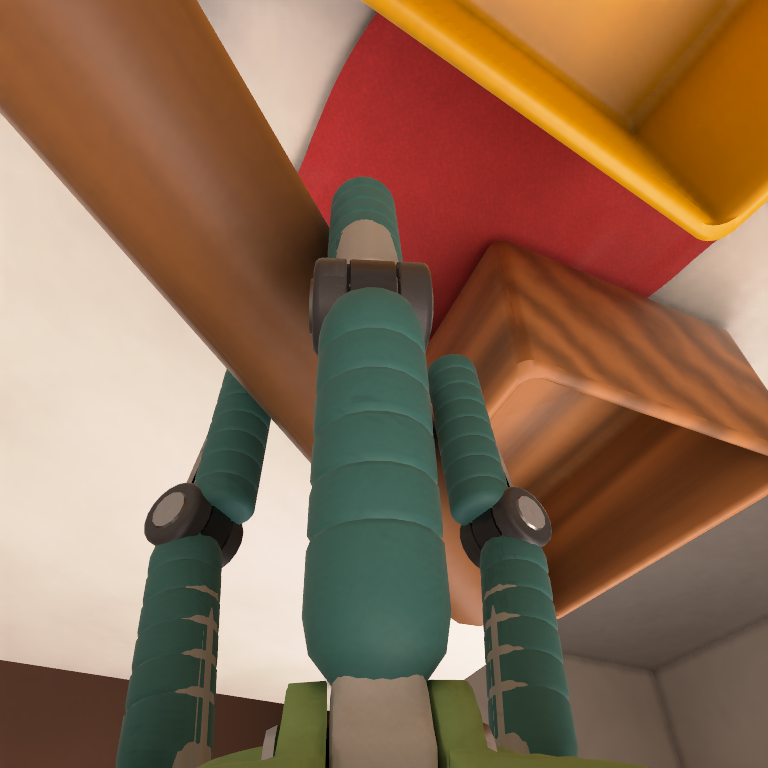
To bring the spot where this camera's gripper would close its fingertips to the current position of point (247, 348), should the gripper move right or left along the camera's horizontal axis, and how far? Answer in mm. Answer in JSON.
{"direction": "left", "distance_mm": 20}

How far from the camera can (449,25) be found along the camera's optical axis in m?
0.170

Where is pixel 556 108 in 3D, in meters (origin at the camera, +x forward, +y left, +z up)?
(0.180, -0.058, 0.093)

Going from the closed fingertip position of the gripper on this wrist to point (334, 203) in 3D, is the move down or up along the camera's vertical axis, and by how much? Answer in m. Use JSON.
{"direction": "up", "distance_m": 0.029}

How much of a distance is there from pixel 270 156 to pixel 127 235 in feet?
0.091

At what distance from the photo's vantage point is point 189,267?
92 mm

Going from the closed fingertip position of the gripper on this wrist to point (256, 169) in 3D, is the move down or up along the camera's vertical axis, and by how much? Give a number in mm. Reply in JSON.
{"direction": "up", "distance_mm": 28}

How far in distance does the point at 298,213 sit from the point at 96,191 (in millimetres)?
33

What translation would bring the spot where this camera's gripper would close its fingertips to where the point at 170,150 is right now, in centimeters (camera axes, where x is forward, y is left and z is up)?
(-5.0, 2.6, 2.7)

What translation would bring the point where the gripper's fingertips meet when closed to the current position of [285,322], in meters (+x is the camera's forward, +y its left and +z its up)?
(-0.030, 0.012, 0.003)

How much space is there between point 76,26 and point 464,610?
0.582ft

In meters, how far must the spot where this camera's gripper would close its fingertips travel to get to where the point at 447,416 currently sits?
0.028

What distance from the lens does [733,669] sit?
2.418 meters

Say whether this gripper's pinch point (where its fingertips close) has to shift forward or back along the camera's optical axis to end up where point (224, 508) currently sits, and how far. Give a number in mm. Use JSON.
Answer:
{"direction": "back", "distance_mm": 19}

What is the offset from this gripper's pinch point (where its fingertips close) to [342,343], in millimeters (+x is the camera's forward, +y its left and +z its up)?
(-68, -2, -4)

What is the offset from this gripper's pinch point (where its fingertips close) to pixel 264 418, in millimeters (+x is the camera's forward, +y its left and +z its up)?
(-2, 22, -17)

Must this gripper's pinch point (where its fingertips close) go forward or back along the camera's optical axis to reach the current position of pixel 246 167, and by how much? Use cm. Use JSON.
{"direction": "back", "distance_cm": 4.3}

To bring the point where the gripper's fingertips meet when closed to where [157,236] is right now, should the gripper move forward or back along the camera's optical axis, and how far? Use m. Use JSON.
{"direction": "back", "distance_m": 0.043}

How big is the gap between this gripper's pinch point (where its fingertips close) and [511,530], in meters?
0.055

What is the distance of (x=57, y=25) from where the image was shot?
69 mm
